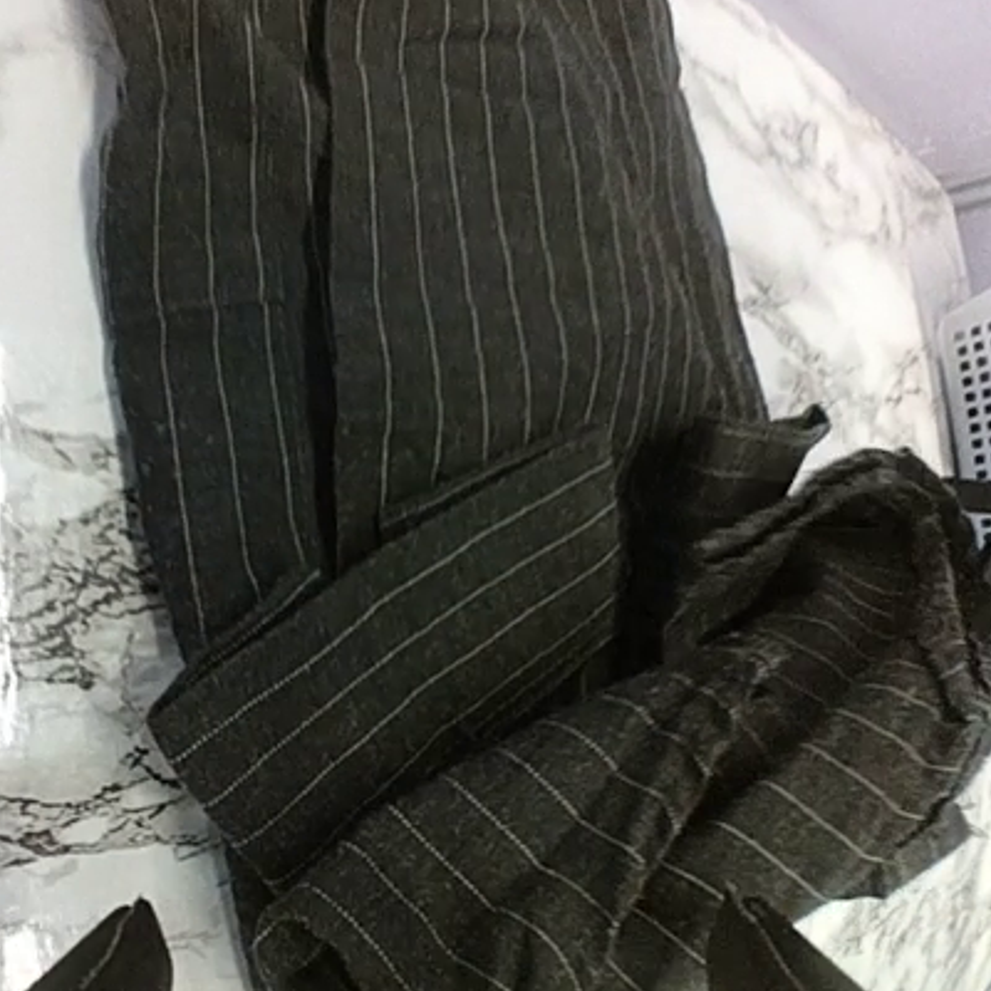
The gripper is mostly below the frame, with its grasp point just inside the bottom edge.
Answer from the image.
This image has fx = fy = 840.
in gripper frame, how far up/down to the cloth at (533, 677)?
down: 2.2 cm
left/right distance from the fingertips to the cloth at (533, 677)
right: 2.2 cm
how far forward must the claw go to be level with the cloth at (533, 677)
~9.0 cm
